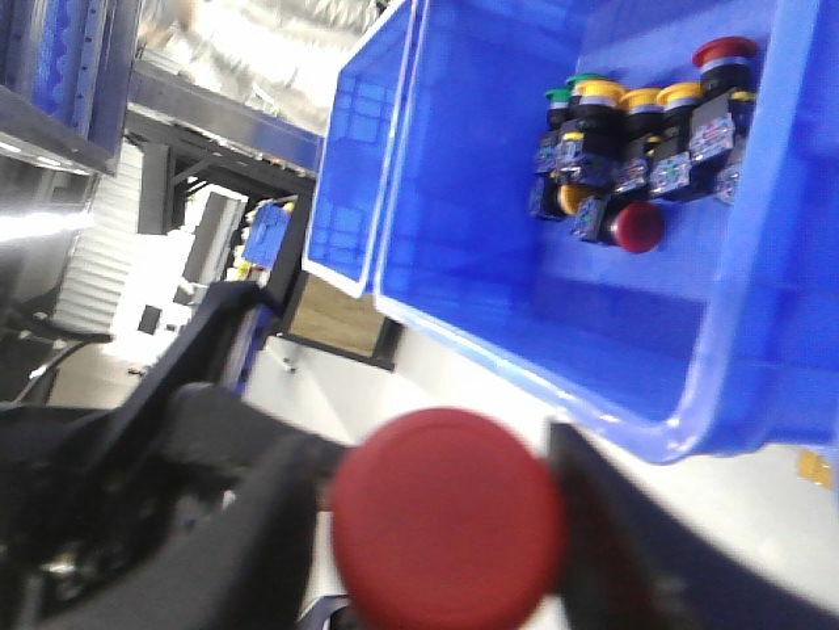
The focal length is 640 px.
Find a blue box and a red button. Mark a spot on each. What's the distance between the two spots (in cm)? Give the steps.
Blue box: pixel (734, 328), depth ≈ 20.6 cm
Red button: pixel (450, 519), depth ≈ 9.5 cm
Offset across the image ≈ 9.9 cm
Depth offset = 20.6 − 9.5 = 11.1 cm
Straight-line distance = √(offset across the image² + depth offset²) = √(9.9² + 11.1²) = 14.9 cm
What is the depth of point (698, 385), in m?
0.218
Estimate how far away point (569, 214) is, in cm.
56.4
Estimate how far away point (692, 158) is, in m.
0.432
